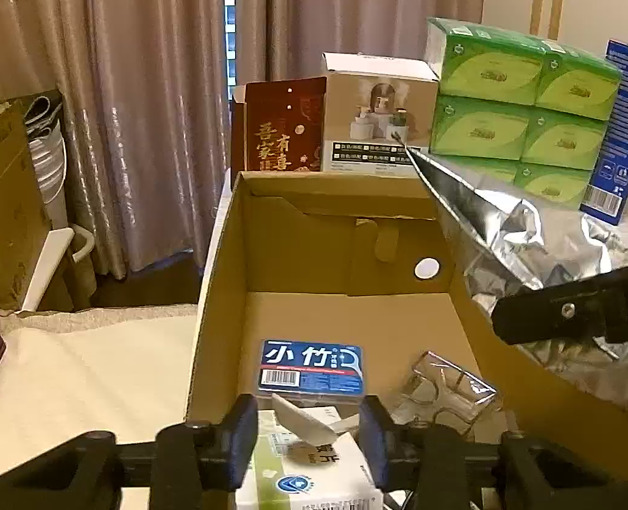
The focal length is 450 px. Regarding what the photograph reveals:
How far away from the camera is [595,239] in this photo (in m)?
0.155

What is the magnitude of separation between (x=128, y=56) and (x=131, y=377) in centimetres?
106.6

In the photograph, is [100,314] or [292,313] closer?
[292,313]

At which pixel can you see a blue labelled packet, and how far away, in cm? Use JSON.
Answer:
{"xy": [311, 366], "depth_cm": 32.4}

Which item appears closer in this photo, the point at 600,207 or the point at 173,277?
the point at 600,207

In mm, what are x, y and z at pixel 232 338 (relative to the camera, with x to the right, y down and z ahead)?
(-59, 60, 319)

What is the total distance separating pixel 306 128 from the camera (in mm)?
526

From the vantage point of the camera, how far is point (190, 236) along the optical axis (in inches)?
66.50

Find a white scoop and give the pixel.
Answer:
[305,422]

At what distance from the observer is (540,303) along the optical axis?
126mm

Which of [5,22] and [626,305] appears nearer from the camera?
[626,305]

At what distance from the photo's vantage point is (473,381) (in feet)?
1.056

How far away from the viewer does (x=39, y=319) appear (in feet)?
2.546

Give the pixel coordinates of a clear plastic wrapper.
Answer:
(448, 392)

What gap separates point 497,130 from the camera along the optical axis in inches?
21.04

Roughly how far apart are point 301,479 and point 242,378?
0.495 ft

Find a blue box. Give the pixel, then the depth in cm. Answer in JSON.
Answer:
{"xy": [625, 133], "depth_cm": 53.5}

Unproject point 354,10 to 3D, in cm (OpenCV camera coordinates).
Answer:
(12.6, -77.8, 128.5)

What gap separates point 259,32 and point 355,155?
0.921m

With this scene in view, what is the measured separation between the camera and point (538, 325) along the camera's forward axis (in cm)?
12.8

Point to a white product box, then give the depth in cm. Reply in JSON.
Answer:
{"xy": [378, 115], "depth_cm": 51.8}

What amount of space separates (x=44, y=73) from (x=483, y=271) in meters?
1.571

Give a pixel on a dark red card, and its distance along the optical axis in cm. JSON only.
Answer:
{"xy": [284, 133], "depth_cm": 51.8}
